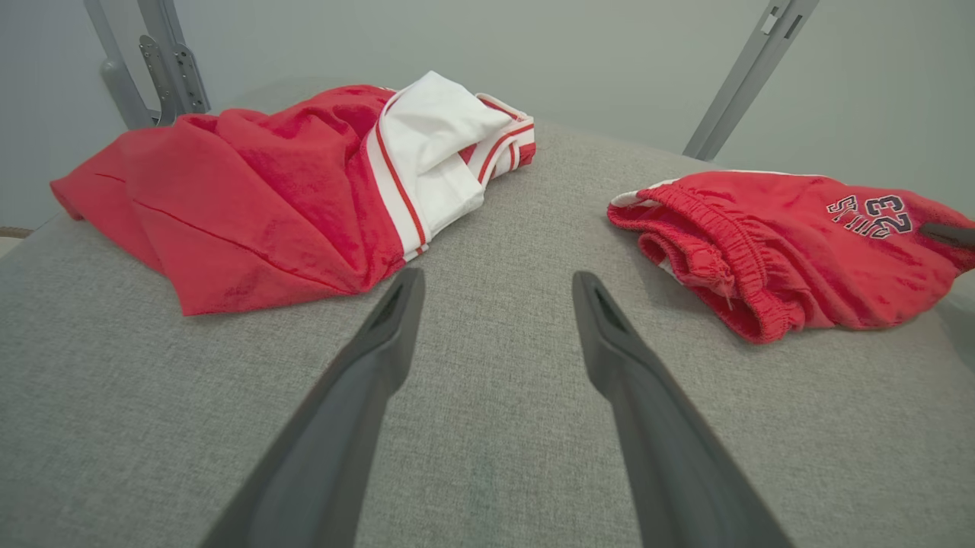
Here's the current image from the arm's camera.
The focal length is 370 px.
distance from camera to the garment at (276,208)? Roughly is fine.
about 17 cm

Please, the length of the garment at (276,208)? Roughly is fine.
about 26 cm

